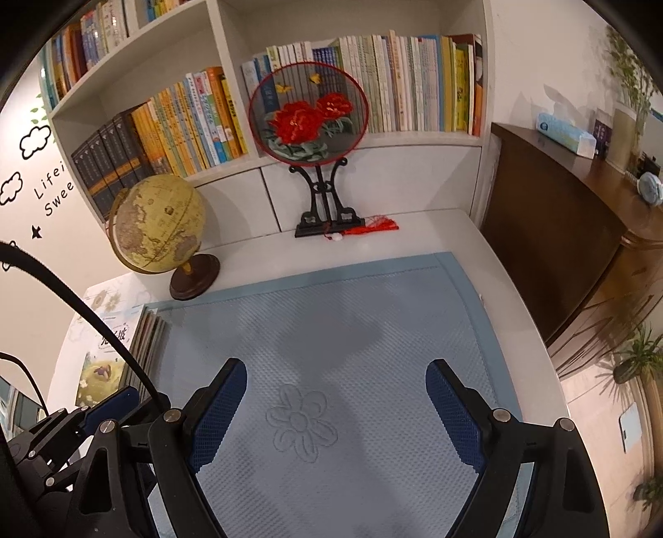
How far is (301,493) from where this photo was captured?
23.8 centimetres

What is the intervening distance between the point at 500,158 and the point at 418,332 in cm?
43.5

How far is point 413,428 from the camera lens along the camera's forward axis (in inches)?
10.76

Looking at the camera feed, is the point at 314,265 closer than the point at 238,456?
No

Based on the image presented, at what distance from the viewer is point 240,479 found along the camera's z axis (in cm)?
25.0

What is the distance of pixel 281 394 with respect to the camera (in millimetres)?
326

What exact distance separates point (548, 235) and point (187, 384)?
669 mm

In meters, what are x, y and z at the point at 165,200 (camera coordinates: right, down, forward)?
(-0.278, -0.152, 0.332)

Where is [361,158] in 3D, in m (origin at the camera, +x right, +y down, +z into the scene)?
(0.052, -0.266, 0.451)

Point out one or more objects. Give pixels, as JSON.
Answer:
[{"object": "dark wooden cabinet", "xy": [572, 232]}]

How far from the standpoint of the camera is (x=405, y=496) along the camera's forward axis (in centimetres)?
22.0

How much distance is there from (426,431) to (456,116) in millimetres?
596

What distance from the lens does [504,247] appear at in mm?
497

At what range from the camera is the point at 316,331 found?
1.258 ft

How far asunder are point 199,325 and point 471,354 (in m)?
0.455

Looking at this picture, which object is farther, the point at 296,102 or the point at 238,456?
the point at 296,102

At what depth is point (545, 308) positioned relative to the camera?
35.9 cm

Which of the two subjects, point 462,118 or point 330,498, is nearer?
point 330,498
